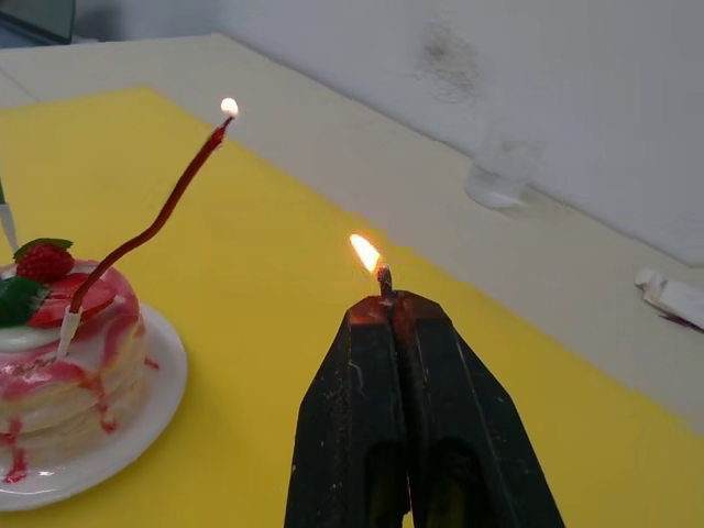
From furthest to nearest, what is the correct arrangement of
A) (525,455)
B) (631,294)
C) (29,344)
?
(631,294) → (29,344) → (525,455)

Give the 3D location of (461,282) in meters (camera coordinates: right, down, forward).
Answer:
(0.094, 0.019, 0.369)

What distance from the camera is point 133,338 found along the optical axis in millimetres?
184

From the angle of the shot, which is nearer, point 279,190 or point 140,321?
point 140,321

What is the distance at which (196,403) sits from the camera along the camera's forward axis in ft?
0.765

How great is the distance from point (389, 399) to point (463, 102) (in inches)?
23.82

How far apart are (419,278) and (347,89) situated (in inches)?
18.16

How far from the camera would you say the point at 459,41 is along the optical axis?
56.9cm

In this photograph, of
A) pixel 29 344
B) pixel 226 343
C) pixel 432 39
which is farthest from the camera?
pixel 432 39

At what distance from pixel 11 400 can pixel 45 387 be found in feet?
0.036

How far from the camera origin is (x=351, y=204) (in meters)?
0.429

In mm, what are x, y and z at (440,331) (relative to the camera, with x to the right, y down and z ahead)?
(16, 12, 75)

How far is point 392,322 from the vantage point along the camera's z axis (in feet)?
0.273

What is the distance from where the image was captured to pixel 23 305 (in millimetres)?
148

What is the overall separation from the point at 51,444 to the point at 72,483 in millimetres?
22

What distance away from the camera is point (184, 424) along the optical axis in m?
0.223

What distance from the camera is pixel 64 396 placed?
161mm

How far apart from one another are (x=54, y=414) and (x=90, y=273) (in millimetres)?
56

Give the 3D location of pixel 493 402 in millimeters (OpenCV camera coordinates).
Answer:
(21, 21, 65)

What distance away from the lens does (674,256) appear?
19.90 inches

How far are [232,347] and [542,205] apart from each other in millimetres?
412

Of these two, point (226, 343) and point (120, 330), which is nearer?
point (120, 330)
